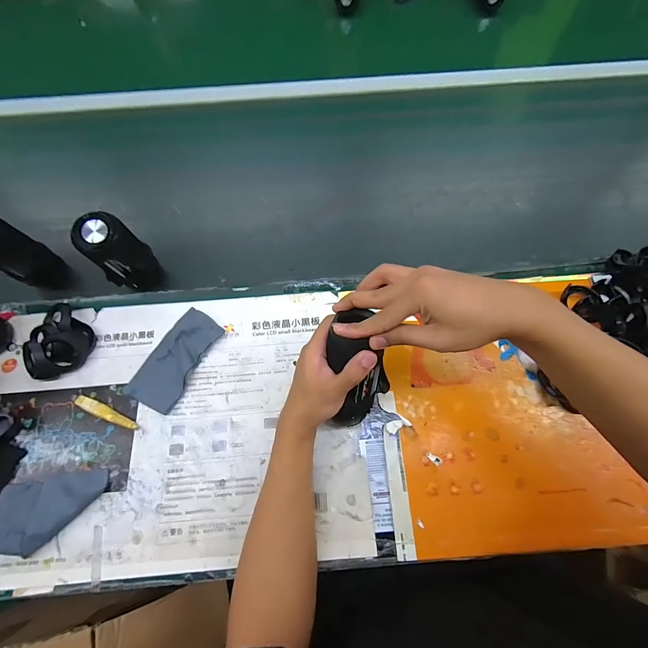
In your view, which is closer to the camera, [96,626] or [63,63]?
[96,626]

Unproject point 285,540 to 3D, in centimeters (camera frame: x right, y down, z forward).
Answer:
(-4.2, 23.7, 35.0)

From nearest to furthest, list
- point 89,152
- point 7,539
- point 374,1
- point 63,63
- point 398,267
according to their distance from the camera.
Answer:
point 398,267
point 7,539
point 89,152
point 374,1
point 63,63

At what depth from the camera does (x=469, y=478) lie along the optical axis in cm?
42.1

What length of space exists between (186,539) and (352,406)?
0.880 ft

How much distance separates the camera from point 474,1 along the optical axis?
92.2cm

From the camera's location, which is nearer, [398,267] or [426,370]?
[398,267]

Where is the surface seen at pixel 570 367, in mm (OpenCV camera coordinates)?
(217, 38, 280)

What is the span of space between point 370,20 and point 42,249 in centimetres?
114.4

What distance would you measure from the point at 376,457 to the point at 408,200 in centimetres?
46.8

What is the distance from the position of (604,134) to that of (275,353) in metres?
1.013

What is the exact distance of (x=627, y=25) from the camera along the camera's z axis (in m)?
1.217

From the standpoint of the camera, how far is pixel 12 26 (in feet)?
3.340

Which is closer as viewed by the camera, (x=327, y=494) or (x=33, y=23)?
(x=327, y=494)

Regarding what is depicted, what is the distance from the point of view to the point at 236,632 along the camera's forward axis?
1.042ft

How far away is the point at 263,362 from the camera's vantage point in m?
0.489

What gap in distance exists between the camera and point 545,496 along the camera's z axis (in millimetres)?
415

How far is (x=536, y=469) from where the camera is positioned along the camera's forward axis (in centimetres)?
42.6

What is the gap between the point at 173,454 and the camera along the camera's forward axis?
1.442 ft

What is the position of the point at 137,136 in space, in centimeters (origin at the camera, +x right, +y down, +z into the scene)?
(-45.0, -45.5, 77.1)

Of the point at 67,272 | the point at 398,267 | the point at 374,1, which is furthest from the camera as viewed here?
the point at 374,1

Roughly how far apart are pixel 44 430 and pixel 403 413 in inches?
20.20

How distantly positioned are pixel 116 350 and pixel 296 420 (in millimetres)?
327
